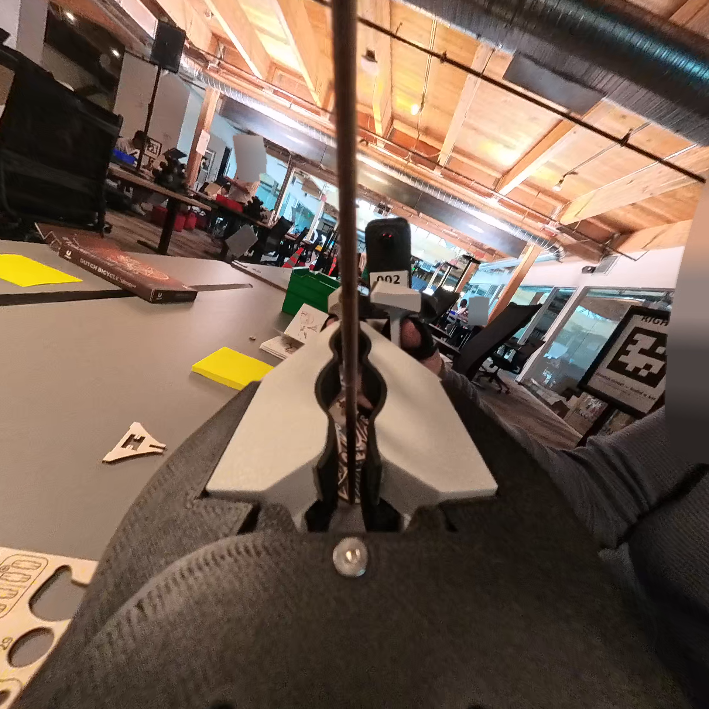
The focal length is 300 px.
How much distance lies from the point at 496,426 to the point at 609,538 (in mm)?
351

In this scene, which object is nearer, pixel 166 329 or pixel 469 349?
pixel 166 329

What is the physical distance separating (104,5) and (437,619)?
7.633 meters

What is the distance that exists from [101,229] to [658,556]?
2619mm

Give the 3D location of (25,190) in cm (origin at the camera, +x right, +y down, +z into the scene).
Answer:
(-163.4, -81.3, 147.7)

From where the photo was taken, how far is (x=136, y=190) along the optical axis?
4464 mm

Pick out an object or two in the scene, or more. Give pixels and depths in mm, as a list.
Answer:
- green bin (307,291): 680 mm
- booklet (295,334): 537 mm
- dark kit box (126,272): 433 mm
- thin wooden parts sheet (46,617): 117 mm

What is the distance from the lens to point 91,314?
1.084ft

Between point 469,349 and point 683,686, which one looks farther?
point 469,349

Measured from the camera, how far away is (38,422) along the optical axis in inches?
7.47

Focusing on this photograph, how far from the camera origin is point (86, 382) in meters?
0.238

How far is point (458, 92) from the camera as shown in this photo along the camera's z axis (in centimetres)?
409.6

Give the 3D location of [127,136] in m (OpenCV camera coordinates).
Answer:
(-3.738, -3.598, 4.899)

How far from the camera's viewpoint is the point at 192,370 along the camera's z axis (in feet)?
1.039

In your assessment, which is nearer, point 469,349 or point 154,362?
point 154,362

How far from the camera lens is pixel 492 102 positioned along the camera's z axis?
395.1cm

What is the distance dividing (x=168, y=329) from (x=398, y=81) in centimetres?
581.8

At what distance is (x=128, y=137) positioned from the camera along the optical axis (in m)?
4.752
